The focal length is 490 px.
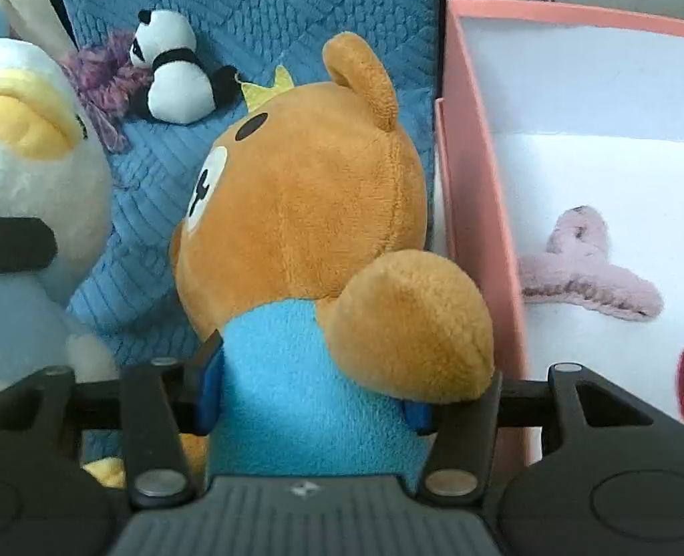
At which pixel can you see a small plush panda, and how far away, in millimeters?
(180,76), 357 millimeters

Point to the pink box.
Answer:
(473, 223)

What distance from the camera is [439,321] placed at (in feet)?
0.244

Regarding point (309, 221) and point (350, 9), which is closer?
point (309, 221)

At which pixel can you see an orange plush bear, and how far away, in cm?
[320,223], 11.0 cm

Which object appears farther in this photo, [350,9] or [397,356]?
[350,9]

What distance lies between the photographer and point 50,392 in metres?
0.076

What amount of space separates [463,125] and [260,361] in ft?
0.655

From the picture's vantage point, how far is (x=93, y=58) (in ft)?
1.268

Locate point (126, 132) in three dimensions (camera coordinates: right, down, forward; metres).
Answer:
(-0.186, -0.123, 0.384)

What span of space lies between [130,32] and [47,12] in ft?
0.429

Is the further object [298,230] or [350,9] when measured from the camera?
[350,9]

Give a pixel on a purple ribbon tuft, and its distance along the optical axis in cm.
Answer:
[99,83], 39.4 cm

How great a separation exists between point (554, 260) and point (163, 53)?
1.079 ft

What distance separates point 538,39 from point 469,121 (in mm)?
117

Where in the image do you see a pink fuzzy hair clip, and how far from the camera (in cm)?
[587,270], 25.9 cm

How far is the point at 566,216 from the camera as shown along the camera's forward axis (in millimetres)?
273

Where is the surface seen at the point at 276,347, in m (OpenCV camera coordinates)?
(-0.014, 0.015, 0.104)

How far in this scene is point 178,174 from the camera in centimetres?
35.3

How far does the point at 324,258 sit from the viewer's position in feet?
0.360

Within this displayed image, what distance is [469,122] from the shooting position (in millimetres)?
233

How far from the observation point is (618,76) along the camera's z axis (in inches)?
11.82
